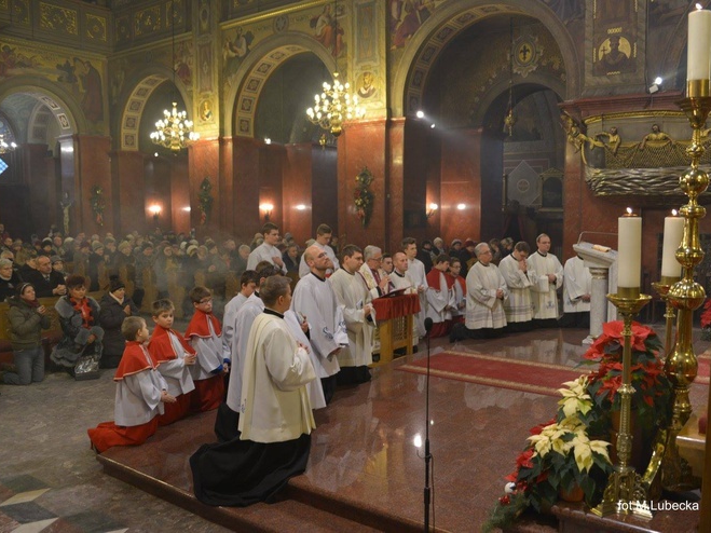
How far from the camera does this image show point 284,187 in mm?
21394

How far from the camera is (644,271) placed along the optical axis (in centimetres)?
1146

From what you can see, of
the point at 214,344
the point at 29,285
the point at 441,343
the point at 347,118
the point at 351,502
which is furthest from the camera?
the point at 347,118

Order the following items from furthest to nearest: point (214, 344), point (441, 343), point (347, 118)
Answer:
point (347, 118), point (441, 343), point (214, 344)

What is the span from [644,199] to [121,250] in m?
11.5

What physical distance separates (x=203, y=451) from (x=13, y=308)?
16.0 ft

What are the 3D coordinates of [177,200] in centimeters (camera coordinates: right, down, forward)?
(-704, -262, 2482)

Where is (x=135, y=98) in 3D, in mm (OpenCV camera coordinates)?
(-7256, -5528, 20673)

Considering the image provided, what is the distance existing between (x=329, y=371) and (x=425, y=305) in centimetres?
432

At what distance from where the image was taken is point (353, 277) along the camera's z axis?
25.9 feet

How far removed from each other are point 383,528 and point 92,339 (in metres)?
6.21

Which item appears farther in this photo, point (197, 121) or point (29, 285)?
point (197, 121)

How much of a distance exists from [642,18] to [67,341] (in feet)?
35.1

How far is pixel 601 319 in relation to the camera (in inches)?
352

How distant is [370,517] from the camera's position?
4.61 metres

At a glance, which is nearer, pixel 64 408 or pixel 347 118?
pixel 64 408

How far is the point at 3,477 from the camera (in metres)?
5.76

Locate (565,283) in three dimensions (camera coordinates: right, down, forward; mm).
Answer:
(3650, 291, 11035)

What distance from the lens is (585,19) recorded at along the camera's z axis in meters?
11.5

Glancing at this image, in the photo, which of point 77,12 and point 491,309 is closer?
point 491,309

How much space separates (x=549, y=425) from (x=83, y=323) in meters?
7.43

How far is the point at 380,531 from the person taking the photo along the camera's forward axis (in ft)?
15.1

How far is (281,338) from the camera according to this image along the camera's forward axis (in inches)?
190
